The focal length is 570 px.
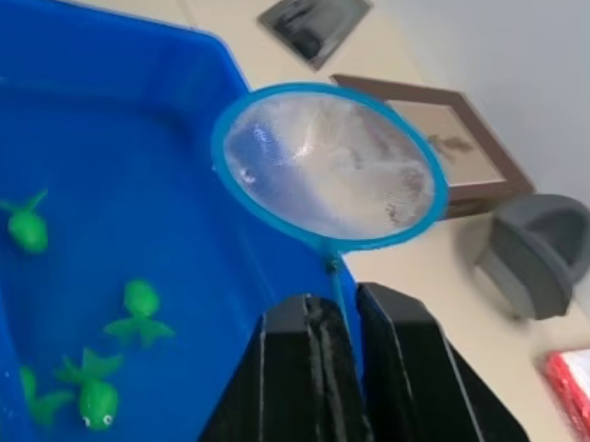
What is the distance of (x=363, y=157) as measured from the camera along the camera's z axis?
0.623 feet

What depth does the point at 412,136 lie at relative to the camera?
0.654ft

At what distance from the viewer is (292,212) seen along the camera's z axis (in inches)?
6.85

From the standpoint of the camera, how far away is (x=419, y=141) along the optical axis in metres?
0.198

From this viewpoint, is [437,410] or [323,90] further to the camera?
[323,90]

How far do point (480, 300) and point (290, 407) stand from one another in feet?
1.714

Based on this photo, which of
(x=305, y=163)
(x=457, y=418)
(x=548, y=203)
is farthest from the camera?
(x=548, y=203)

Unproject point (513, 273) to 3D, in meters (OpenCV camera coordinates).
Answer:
(0.208, 0.049, 0.531)

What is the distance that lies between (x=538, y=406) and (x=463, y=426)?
1.605 ft

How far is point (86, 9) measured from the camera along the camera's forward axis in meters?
0.315

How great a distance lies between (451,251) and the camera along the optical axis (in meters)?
0.582

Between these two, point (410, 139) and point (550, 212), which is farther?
point (550, 212)

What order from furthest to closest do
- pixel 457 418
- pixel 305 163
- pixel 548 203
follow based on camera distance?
pixel 548 203 → pixel 305 163 → pixel 457 418

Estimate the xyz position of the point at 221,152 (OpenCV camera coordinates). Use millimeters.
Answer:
(-23, -21, 180)

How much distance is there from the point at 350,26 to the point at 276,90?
0.607 m

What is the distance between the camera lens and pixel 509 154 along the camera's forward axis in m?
0.720

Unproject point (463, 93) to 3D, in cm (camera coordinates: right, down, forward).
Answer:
(22.9, -17.3, 77.9)

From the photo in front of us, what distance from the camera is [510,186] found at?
2.173ft

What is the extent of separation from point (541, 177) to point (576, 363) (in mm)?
265

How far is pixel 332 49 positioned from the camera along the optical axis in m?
0.691

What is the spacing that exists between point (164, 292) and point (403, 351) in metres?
0.274

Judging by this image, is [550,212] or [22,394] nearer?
[22,394]
